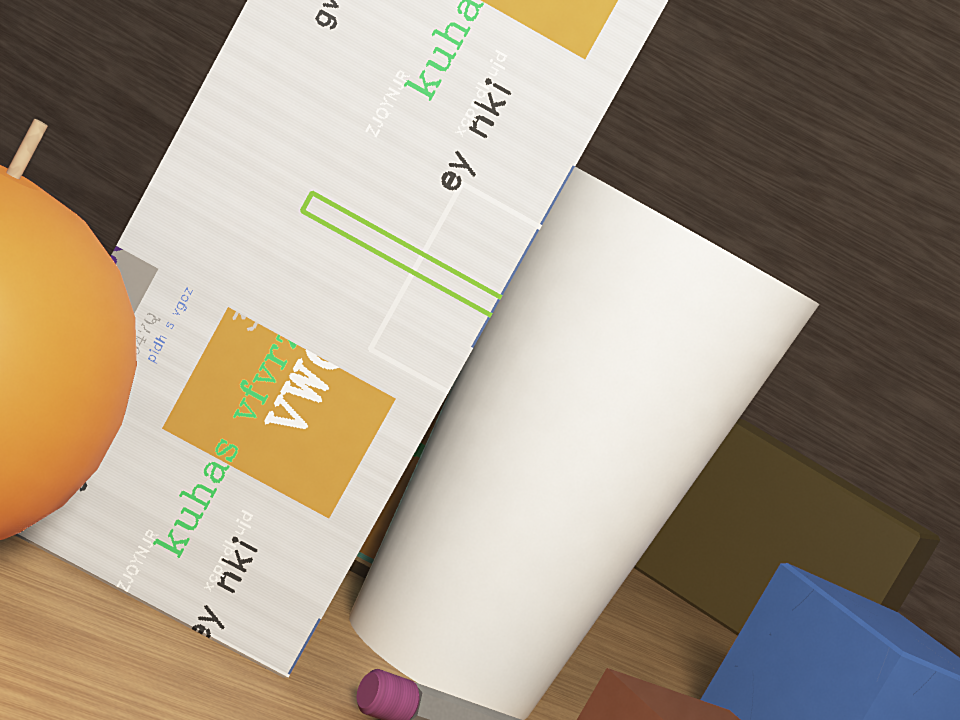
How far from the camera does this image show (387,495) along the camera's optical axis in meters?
0.367

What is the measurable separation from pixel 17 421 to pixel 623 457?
14.7 centimetres

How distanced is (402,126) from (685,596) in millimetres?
360

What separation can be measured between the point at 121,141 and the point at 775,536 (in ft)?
8.637

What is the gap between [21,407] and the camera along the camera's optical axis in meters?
0.300

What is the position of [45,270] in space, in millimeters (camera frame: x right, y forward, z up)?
(-69, 305, 14)

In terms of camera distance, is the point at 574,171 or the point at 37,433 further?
the point at 574,171

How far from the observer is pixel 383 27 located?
356mm

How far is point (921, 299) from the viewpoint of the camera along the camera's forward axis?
2888 millimetres

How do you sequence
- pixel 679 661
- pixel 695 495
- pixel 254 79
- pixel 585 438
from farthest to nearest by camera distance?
pixel 695 495 > pixel 679 661 > pixel 585 438 > pixel 254 79

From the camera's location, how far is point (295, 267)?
36.1cm

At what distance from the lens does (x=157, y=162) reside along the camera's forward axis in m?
3.162

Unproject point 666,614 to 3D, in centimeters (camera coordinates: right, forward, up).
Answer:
(6.2, 64.3, -8.5)

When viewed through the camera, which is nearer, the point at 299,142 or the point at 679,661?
the point at 299,142

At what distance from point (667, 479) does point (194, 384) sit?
10.9 cm

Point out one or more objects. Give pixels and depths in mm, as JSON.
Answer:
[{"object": "block", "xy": [778, 523], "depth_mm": 673}]

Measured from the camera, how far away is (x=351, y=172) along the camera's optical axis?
0.359 m

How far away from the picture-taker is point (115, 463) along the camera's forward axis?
366mm
